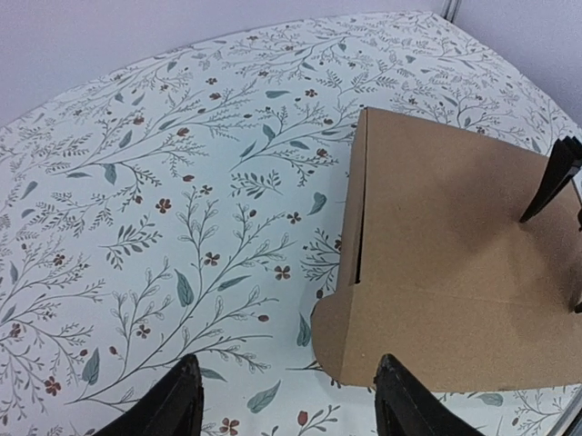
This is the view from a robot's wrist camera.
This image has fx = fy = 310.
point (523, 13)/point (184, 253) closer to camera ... point (184, 253)
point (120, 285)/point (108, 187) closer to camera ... point (120, 285)
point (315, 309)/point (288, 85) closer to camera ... point (315, 309)
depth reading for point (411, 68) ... 43.9 cm
